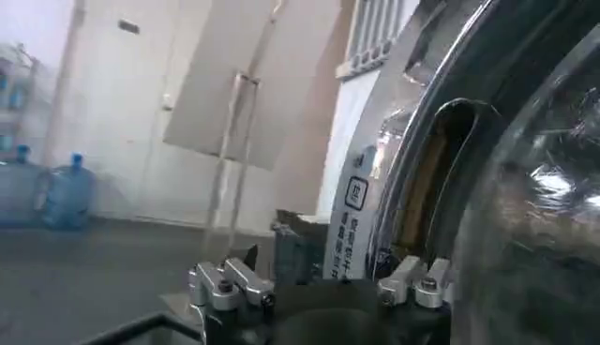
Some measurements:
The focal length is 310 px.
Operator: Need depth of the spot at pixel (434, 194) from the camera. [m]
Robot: 0.24
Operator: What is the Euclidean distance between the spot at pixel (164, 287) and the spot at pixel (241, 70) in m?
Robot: 1.11
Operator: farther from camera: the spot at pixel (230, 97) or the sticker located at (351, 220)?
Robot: spot at pixel (230, 97)
